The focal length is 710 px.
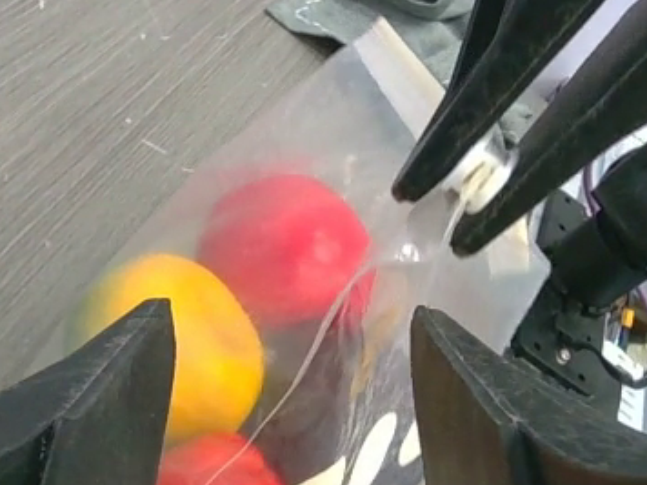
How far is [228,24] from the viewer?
56.8 centimetres

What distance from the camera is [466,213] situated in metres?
0.149

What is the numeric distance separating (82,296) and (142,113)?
0.150 metres

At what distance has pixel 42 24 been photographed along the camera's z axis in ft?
1.548

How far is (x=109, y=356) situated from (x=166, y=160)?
0.363 meters

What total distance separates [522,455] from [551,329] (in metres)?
0.476

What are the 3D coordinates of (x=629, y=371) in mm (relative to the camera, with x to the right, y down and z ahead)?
(236, 100, 557)

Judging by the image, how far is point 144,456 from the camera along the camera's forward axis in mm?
121

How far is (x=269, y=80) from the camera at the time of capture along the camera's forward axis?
21.75 inches

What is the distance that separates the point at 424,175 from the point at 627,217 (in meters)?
0.385

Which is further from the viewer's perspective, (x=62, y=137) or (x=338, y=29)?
(x=338, y=29)

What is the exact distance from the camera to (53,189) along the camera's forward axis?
0.405m

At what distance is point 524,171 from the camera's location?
0.136 m

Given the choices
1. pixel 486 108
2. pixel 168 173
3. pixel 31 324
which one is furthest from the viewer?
pixel 168 173

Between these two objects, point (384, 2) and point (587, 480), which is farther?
point (384, 2)

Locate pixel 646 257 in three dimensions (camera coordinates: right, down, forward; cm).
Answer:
(21.5, 1.0, 48.1)

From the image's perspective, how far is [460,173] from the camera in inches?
5.74

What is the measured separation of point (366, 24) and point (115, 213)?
1.071 ft

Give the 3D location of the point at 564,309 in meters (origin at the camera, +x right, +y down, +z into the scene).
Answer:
(0.181, 0.051, 0.544)

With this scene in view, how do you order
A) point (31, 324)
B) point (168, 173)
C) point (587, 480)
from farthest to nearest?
1. point (168, 173)
2. point (31, 324)
3. point (587, 480)

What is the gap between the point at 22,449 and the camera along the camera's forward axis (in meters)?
0.072

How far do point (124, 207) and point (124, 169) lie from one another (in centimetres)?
3.0

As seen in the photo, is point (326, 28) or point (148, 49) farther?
point (326, 28)
